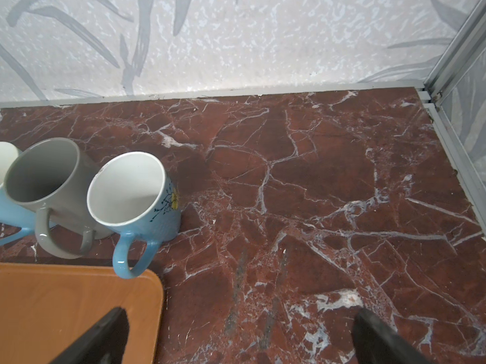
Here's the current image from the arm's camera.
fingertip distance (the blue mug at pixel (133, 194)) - 242 mm.
